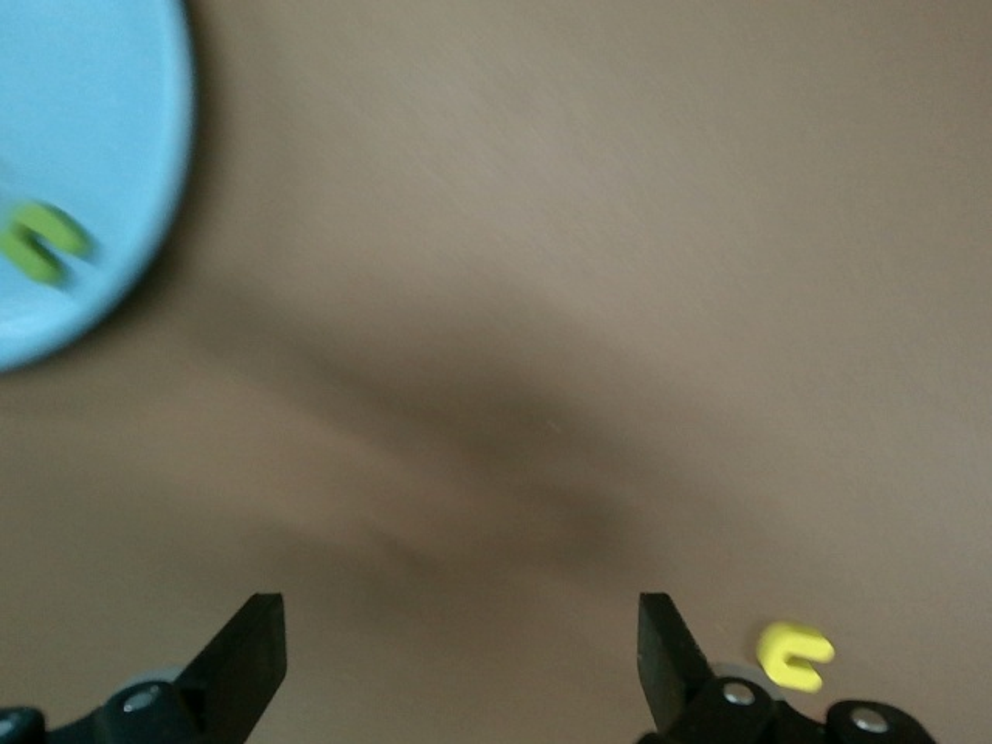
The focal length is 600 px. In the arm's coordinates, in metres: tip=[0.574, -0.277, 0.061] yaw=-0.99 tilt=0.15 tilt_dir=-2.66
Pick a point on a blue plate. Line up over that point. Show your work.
Blue plate: at (98, 70)
Going straight down, the gripper lands at: (476, 496)
Offset right in the image ≈ -0.120 m
Offset up in the image ≈ 0.156 m
Image right, in the arm's axes = (cos(yaw), sin(yaw)) = (cos(-0.99), sin(-0.99)) = (0.549, -0.836)
Image up, in the arm's axes = (-sin(yaw), cos(yaw)) = (0.836, 0.549)
Move = offset right · image right + offset up · image up = -0.120 · (0.549, -0.836) + 0.156 · (0.836, 0.549) = (0.065, 0.186) m
New position = tip + move = (0.574, -0.277) + (0.065, 0.186) = (0.639, -0.091) m
Distance to move = √(0.065² + 0.186²) = 0.197 m
Already lined up (within 0.02 m)? 0.197 ≥ 0.02, so no
